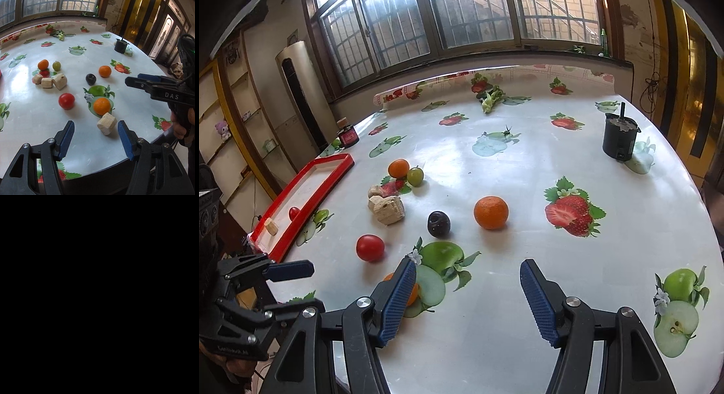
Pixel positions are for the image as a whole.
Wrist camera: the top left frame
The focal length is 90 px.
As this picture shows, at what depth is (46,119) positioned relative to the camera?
0.512ft

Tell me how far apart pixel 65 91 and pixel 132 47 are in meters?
0.439

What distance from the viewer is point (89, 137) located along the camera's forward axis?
0.156m

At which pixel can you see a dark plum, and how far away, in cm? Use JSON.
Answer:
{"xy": [90, 79], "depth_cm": 21.9}

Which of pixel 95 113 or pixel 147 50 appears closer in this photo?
pixel 95 113

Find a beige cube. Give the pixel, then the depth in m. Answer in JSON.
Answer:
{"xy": [107, 123], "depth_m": 0.151}

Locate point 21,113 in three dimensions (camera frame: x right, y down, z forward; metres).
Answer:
(-0.162, 0.035, 0.145)

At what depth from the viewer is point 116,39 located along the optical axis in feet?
1.291

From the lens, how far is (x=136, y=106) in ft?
0.734

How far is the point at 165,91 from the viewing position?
0.312 feet

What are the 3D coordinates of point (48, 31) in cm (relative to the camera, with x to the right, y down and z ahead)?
(-33.7, -46.6, 45.3)

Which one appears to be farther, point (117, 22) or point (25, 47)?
point (117, 22)

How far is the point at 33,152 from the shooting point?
5.7cm

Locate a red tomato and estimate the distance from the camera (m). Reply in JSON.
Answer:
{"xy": [66, 101], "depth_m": 0.164}

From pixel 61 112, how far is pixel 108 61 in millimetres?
258

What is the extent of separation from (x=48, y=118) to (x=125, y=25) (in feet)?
5.315

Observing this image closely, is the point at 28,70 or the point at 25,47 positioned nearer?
the point at 28,70

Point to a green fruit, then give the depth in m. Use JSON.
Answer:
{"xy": [56, 65], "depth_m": 0.232}

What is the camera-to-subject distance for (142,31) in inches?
42.36

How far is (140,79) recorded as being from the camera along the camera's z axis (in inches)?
5.58

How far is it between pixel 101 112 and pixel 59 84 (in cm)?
10.7

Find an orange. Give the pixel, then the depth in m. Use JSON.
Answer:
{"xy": [102, 106], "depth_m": 0.172}
